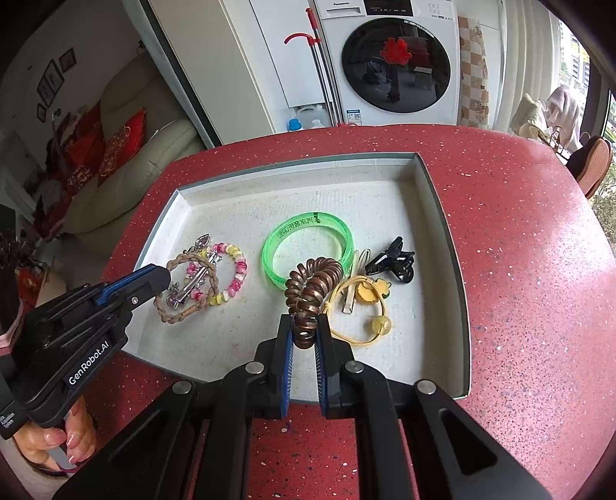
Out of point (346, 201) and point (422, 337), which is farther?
point (346, 201)

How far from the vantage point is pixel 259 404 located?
65 millimetres

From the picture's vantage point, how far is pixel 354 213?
8.37 inches

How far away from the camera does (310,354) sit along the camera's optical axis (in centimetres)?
15.7

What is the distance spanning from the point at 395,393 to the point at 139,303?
0.521 ft

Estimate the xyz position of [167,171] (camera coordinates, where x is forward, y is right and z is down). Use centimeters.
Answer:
(40.2, -27.3, -18.6)

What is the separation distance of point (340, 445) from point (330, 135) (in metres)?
0.357

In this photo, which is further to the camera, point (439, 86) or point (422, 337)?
point (439, 86)

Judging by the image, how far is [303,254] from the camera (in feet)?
0.661

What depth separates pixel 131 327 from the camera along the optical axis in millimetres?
195

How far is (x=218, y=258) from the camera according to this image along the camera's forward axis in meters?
0.222

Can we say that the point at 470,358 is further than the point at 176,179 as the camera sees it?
No

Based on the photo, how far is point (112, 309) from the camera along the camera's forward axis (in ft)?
0.349

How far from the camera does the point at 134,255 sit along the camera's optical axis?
0.287 m

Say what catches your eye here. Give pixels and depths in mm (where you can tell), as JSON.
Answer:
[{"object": "tray", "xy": [443, 231], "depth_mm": 149}, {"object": "coil tie", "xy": [312, 285]}]

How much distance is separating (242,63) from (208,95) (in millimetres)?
209

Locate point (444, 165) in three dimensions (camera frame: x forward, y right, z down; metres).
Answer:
(0.223, 0.167, -0.113)

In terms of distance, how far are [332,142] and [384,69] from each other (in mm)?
858
